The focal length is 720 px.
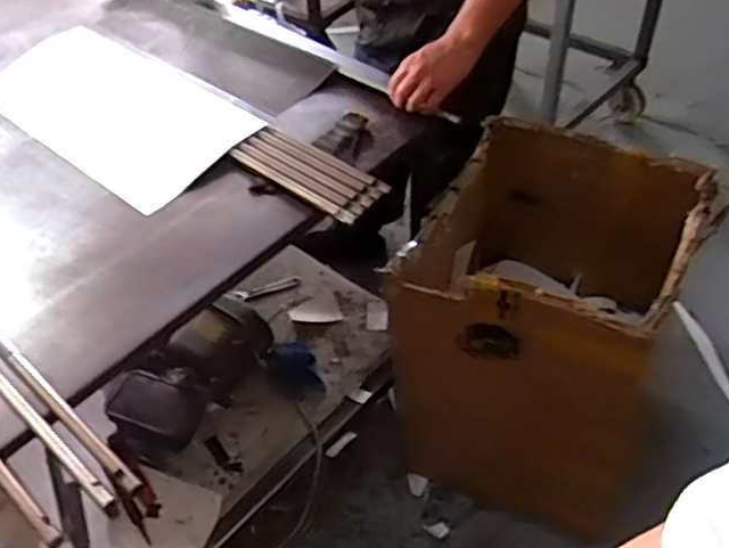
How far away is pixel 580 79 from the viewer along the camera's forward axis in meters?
2.78

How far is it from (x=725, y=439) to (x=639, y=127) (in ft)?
4.29

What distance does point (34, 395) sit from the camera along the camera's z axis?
836mm

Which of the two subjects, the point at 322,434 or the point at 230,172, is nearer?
the point at 230,172

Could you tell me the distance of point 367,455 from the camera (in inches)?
71.22

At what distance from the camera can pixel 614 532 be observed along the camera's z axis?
1465 millimetres

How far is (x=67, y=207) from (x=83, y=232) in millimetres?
68

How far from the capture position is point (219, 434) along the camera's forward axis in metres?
1.53

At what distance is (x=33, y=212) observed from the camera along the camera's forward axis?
1.10 meters

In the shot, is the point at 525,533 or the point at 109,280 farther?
the point at 525,533

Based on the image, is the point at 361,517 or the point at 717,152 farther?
the point at 717,152

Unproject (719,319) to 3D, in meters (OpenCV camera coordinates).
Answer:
(0.946, 0.122, 1.932)

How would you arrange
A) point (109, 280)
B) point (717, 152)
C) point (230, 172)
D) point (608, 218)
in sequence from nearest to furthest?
point (109, 280)
point (230, 172)
point (608, 218)
point (717, 152)

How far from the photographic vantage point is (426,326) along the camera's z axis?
129.2 centimetres

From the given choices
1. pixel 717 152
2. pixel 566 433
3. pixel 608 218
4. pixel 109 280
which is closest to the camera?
pixel 109 280

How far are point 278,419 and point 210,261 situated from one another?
0.62 meters

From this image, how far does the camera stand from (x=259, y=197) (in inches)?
43.76

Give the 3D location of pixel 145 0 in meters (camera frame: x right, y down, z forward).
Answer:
(-0.475, -0.591, 1.571)

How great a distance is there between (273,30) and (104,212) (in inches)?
22.13

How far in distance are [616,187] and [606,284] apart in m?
0.27

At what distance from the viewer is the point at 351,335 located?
1.72 m

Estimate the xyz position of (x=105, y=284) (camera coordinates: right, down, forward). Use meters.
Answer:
(-0.360, 0.014, 0.999)

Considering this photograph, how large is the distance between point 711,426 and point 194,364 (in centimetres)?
119.5
